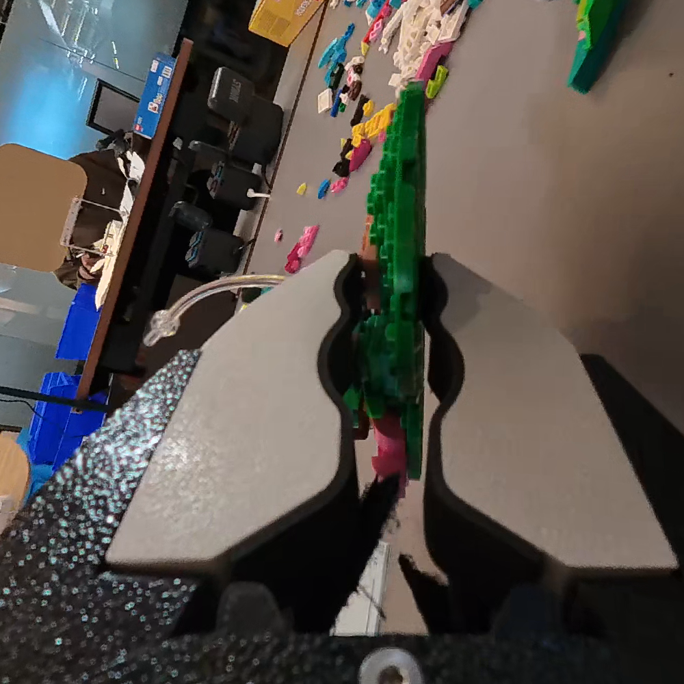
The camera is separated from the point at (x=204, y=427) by 8.3 cm.
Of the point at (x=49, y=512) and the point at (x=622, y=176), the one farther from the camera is the point at (x=622, y=176).
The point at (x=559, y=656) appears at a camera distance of 5.2 cm.
